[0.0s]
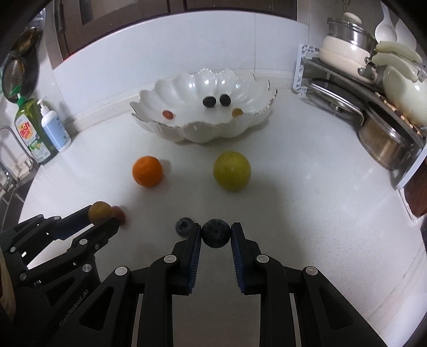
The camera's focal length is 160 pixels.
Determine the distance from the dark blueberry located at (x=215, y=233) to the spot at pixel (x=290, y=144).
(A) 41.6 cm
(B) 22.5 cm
B
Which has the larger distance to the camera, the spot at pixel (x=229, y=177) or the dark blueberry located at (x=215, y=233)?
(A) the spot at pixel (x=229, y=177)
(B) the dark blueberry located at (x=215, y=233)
A
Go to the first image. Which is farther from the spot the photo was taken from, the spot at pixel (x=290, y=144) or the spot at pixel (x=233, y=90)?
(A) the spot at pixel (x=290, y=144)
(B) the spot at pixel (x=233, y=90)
B
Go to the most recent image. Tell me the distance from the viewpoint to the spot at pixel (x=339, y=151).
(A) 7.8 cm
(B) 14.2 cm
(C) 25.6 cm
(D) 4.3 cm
C
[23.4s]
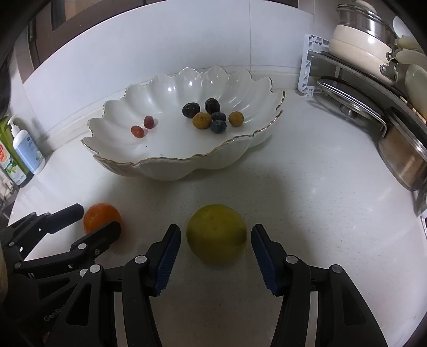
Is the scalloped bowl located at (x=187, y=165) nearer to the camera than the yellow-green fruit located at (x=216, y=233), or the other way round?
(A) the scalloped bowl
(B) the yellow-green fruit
B
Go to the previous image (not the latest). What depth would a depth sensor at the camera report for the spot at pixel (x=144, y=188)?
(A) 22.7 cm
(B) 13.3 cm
A
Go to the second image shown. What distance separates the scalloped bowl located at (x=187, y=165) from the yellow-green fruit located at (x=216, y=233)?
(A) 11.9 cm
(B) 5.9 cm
B
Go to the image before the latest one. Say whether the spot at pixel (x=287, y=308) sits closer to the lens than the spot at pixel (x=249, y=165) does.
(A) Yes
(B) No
A
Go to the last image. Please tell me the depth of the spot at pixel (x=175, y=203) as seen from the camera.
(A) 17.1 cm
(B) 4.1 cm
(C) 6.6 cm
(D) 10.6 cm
A
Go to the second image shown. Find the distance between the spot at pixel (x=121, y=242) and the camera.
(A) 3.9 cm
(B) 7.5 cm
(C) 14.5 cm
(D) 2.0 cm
C
